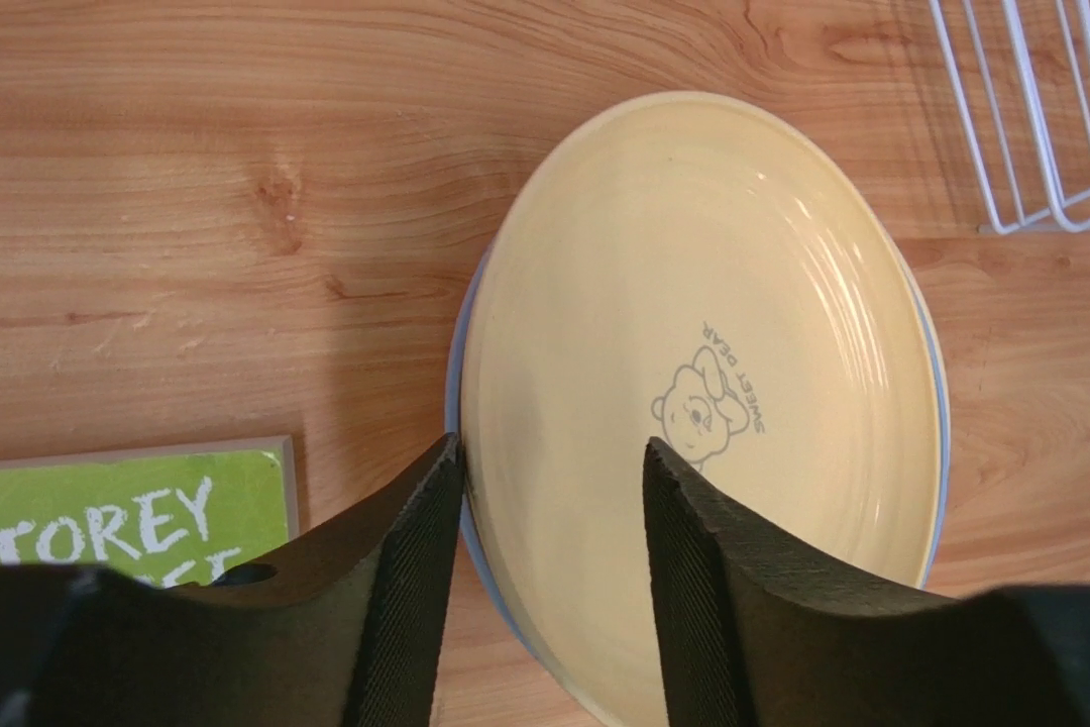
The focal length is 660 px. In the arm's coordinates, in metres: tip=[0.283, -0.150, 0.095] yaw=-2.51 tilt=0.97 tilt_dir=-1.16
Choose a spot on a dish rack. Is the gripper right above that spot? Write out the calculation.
Dish rack: at (1069, 74)
Where the gripper would land: (517, 445)
Offset right in the image ≈ 0.303 m
Offset up in the image ≈ 0.184 m
Image right, in the arm's axes = (cos(yaw), sin(yaw)) = (cos(-2.51), sin(-2.51)) = (-0.807, -0.590)
Image up, in the arm's axes = (-sin(yaw), cos(yaw)) = (0.590, -0.807)
Move = offset right × image right + offset up × image up = 0.303 × (-0.807, -0.590) + 0.184 × (0.590, -0.807) = (-0.136, -0.327) m
Goal = tip + move = (0.283, -0.150) + (-0.136, -0.327) = (0.147, -0.477) m
Length of the move = √((-0.136)² + (-0.327)²) = 0.354 m
Lined up (within 0.02 m)? 0.354 ≥ 0.02, so no
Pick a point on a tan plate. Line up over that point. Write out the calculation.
Tan plate: at (696, 319)
Where the gripper would land: (517, 445)
Offset right in the image ≈ 0.073 m
Offset up in the image ≈ 0.043 m
Image right, in the arm's axes = (cos(yaw), sin(yaw)) = (cos(-2.51), sin(-2.51)) = (-0.807, -0.590)
Image up, in the arm's axes = (-sin(yaw), cos(yaw)) = (0.590, -0.807)
Move = offset right × image right + offset up × image up = 0.073 × (-0.807, -0.590) + 0.043 × (0.590, -0.807) = (-0.034, -0.078) m
Goal = tip + move = (0.283, -0.150) + (-0.034, -0.078) = (0.249, -0.228) m
Length of the move = √((-0.034)² + (-0.078)²) = 0.085 m
Lined up before the move (within 0.02 m)? 0.085 ≥ 0.02, so no
